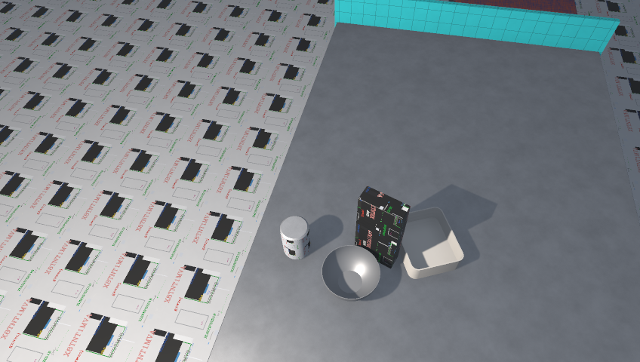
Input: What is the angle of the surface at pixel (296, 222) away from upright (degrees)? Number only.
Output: 90
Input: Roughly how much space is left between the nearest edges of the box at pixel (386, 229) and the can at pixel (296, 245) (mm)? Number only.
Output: 118
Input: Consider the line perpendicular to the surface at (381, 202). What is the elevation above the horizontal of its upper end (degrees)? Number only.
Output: 90
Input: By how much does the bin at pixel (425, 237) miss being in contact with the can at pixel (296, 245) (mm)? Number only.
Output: 227
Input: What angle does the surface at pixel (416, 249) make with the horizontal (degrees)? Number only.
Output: 0
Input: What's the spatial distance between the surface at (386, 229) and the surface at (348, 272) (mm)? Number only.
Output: 192
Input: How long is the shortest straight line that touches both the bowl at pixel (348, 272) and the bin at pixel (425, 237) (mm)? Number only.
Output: 80
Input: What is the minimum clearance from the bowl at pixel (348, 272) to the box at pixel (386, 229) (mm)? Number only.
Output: 15
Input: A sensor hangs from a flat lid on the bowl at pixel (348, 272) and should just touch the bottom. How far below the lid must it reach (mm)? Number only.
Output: 62
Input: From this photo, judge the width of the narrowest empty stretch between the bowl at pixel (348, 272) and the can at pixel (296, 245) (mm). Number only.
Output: 63
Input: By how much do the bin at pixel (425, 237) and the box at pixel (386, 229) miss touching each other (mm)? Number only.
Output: 8
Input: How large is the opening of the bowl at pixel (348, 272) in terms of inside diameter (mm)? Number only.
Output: 141
